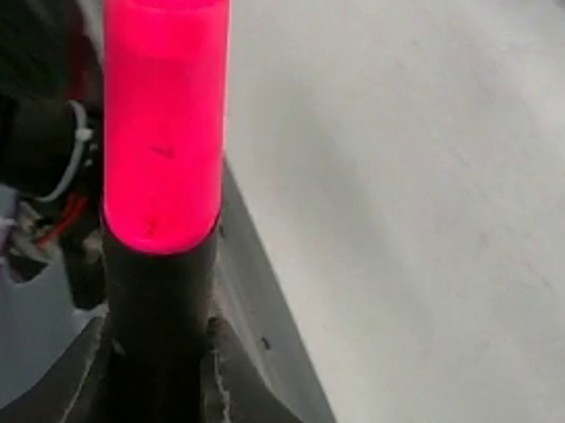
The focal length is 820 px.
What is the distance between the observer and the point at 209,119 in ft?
0.336

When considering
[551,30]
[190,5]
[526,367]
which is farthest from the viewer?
[551,30]

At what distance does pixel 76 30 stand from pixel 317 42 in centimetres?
28.4

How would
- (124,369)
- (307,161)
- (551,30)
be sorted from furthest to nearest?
(307,161) → (551,30) → (124,369)

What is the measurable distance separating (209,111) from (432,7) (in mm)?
249

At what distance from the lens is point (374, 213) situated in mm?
323

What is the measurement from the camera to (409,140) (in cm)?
32.0

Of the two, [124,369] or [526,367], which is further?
[526,367]

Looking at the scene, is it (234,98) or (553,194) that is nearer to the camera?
(553,194)

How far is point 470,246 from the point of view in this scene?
28.8 centimetres

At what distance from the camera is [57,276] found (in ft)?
1.613

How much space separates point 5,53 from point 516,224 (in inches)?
8.25

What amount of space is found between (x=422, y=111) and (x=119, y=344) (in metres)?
0.220

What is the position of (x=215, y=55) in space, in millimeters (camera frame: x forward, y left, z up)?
(98, 8, 19)

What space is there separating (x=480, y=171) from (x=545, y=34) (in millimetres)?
51

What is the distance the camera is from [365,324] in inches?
12.20

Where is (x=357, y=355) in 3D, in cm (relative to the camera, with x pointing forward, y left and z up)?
(30.9, -2.8, -5.4)

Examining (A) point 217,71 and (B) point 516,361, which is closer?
(A) point 217,71

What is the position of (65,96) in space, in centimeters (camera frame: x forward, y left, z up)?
(10.3, 2.8, 1.5)

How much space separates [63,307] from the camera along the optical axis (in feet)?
1.568

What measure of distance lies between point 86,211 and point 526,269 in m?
0.284

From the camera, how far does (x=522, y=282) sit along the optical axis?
10.63 inches

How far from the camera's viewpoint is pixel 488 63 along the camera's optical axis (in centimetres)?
30.4
